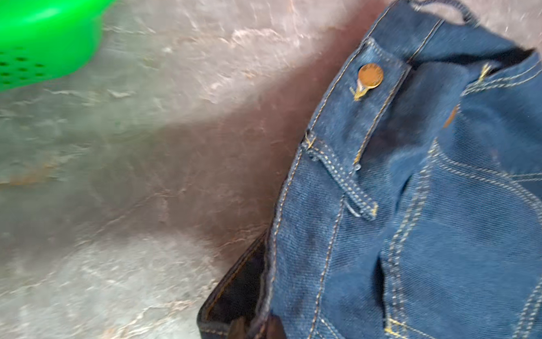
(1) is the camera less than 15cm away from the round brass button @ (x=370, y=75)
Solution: no
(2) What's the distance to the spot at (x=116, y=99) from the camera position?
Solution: 16.8cm
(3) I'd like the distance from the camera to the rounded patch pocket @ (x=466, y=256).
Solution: 19.6cm
